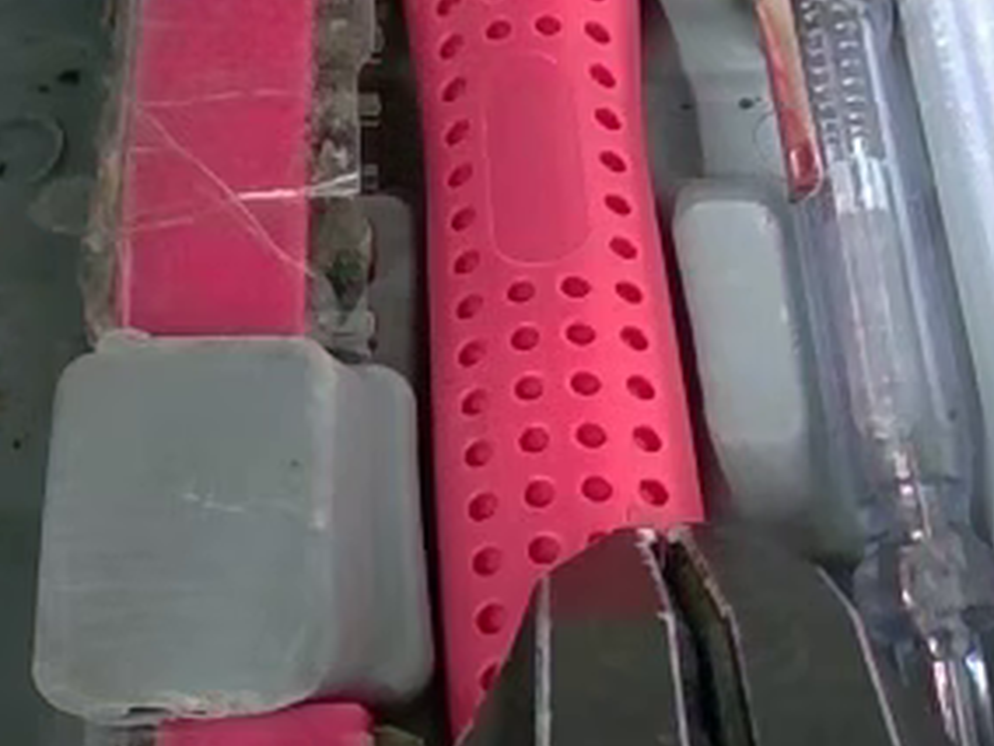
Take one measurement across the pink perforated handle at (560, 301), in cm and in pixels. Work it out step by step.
Actual size ≈ 2.0 cm
Endpoints: (432, 310), (669, 295)
Size in pixels = √((669 - 432)² + (310 - 295)²) = 237 px
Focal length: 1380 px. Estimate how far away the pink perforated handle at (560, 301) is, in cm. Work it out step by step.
Depth = focal length × actual size / size in pixels = 1380 × 2.0 / 237 = 11.6 cm
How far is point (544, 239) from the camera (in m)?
0.114
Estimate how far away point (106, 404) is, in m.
0.106
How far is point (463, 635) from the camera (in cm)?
10.5
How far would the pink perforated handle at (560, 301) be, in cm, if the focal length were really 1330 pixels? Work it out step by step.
Depth = focal length × actual size / size in pixels = 1330 × 2.0 / 237 = 11.2 cm
